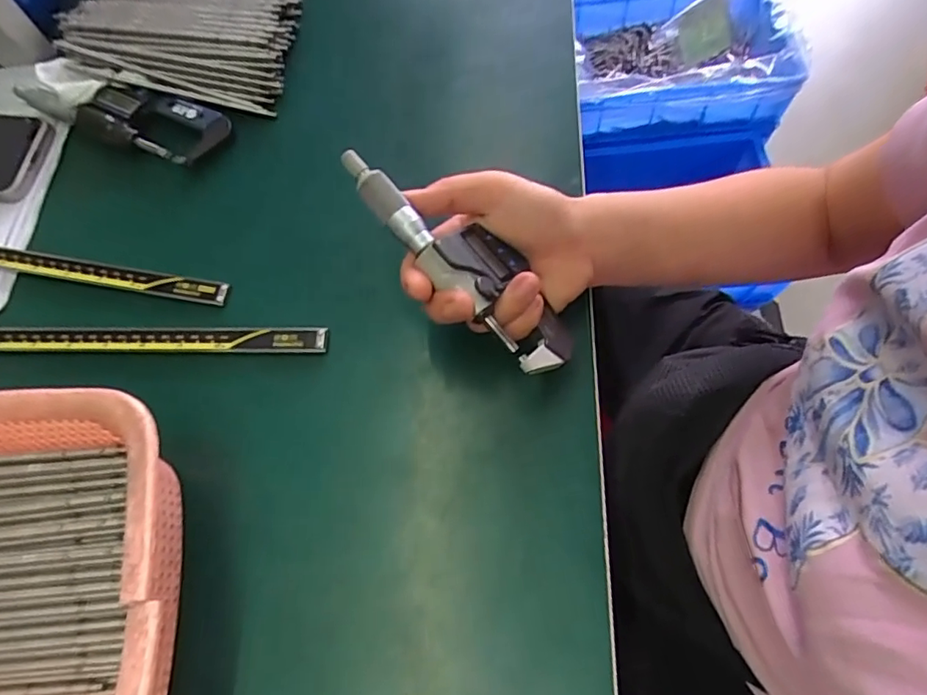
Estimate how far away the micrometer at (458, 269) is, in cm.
29.9
